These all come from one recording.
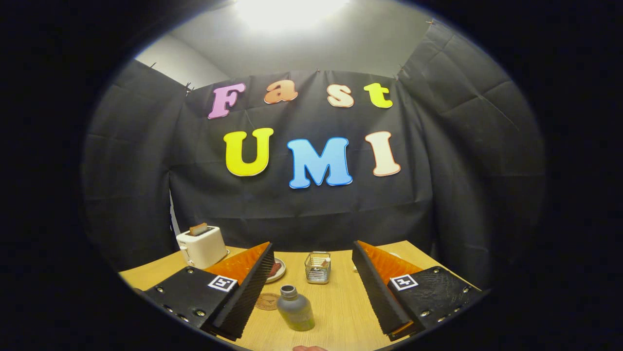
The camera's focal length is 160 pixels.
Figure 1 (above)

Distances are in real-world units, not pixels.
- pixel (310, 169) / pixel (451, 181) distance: 74.2 cm
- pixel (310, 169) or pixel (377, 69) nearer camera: Pixel (310, 169)
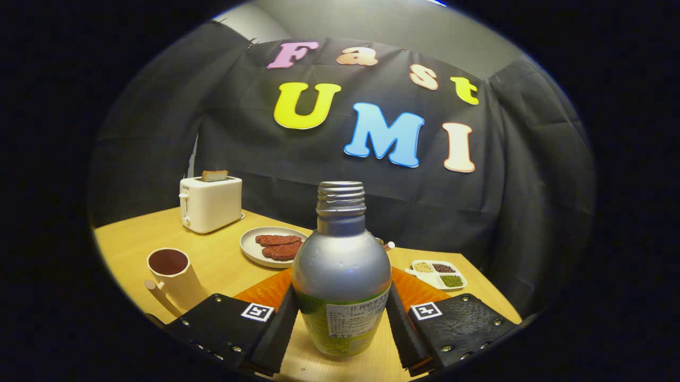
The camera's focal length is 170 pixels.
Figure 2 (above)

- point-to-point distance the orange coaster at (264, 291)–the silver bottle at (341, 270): 6.0 cm
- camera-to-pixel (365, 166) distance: 68.5 cm
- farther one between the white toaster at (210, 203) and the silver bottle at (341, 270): The white toaster
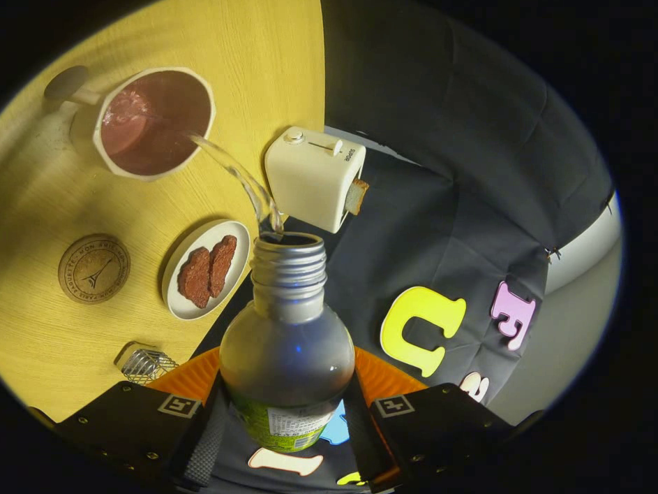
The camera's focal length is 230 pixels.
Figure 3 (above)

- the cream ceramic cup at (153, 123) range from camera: 11.9 cm
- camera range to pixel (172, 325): 31.5 cm
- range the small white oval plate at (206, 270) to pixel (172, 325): 14.4 cm
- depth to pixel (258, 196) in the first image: 80.3 cm
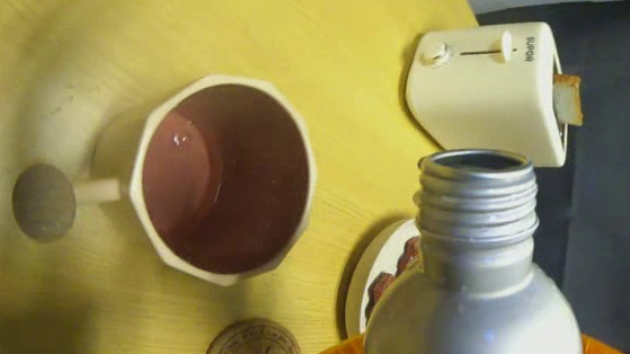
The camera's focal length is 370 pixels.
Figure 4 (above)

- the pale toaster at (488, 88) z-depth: 31.6 cm
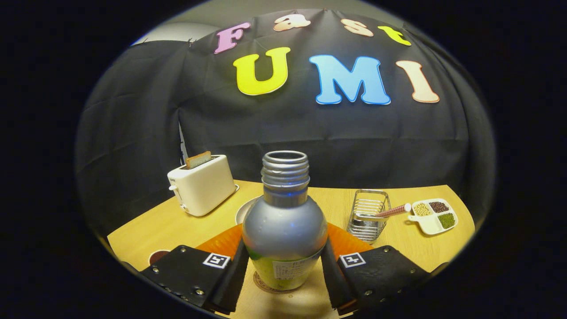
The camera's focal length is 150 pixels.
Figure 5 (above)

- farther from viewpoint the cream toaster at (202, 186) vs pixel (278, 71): Pixel (278, 71)
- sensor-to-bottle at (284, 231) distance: 8.0 cm
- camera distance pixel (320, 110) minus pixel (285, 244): 45.5 cm
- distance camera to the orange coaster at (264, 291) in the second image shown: 9.0 cm
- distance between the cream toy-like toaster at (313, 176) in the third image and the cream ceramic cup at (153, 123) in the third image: 25.7 cm
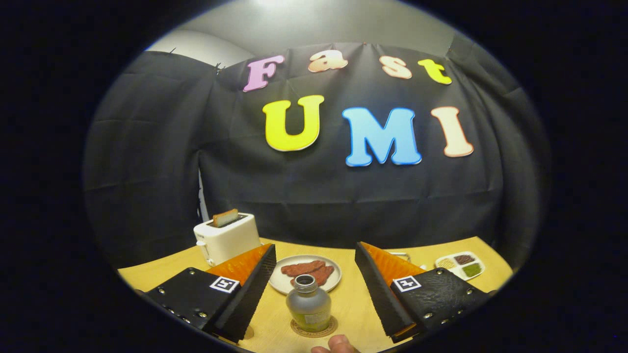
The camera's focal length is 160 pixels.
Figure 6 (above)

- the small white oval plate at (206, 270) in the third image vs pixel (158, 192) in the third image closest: Pixel (158, 192) in the third image
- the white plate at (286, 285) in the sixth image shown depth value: 30.4 cm
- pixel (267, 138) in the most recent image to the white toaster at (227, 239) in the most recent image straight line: 55.4 cm
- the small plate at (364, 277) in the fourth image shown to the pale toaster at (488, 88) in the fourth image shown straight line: 23.4 cm
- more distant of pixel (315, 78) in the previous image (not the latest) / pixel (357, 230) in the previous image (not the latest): Pixel (315, 78) in the previous image (not the latest)
